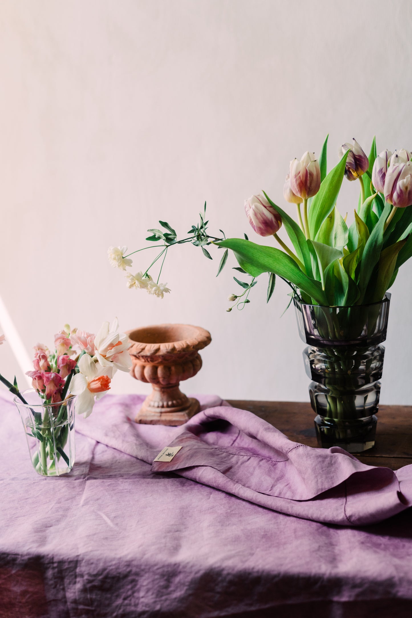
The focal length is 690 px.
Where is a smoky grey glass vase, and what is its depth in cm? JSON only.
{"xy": [344, 369], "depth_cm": 102.5}
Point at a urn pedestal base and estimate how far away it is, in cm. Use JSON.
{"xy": [167, 408], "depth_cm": 119.5}
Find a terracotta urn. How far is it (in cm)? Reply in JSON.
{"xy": [167, 369], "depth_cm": 115.4}
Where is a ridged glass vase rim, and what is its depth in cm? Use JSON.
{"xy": [345, 306], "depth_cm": 98.7}
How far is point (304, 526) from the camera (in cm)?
87.3
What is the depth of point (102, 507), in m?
0.927
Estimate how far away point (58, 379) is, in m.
0.991
